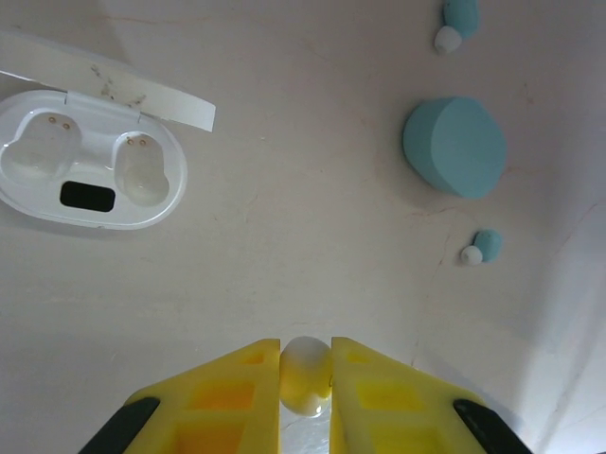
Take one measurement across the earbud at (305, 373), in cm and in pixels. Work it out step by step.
True size ≈ 1.8 cm
Edges: (305, 336), (305, 415)
Size in pixels = 415 - 336 = 79 px
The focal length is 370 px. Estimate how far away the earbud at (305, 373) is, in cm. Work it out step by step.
Distance from the camera = focal length × true size / size in pixels = 370 × 1.8 / 79 = 8.4 cm
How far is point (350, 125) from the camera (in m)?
0.178
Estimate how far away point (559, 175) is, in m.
0.267
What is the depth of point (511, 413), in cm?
33.6
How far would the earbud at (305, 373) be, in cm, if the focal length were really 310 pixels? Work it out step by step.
Distance from the camera = focal length × true size / size in pixels = 310 × 1.8 / 79 = 7.1 cm
